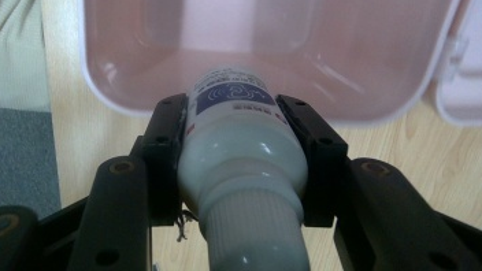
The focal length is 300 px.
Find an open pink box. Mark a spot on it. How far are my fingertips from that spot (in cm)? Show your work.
Where the fingertips would meet: pixel (224, 123), depth ≈ 11.2 cm
Open pink box: pixel (110, 88), depth ≈ 14.0 cm
Ahead = object depth - fingertip depth = 14.0 - 11.2 = 2.8 cm
Right of the fingertips ≈ -5.2 cm
Down from the fingertips ≈ -1.5 cm
Distance = √(ahead² + right² + down²) = √(2.8² + (-5.2)² + (-1.5)²) = 6.1 cm
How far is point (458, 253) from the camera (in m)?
0.05
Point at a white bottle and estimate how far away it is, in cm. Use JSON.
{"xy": [240, 169], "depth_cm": 6.5}
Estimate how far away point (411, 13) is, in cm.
14.8
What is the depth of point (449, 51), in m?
0.13
